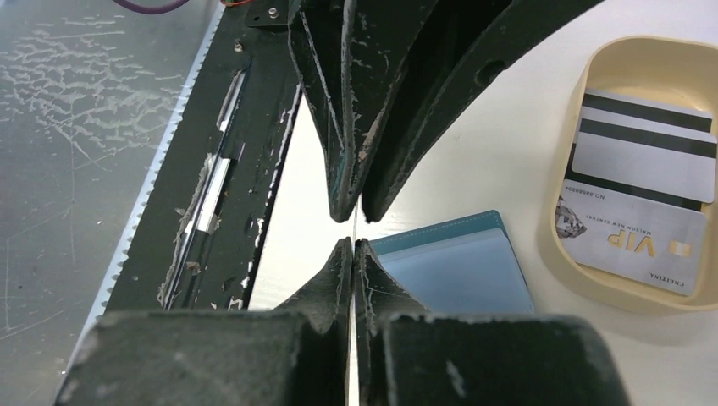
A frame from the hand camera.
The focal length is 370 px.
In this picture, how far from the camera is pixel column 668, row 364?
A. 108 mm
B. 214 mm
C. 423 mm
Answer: B.
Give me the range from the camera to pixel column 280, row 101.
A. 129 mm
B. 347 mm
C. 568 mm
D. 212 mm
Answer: B.
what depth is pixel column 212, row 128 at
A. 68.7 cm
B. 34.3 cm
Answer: B.
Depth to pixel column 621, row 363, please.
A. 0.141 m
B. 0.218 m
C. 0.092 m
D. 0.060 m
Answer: B.
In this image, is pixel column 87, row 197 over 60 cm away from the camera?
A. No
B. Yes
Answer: A.
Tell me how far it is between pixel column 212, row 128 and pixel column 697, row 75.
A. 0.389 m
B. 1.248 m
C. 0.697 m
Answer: A.
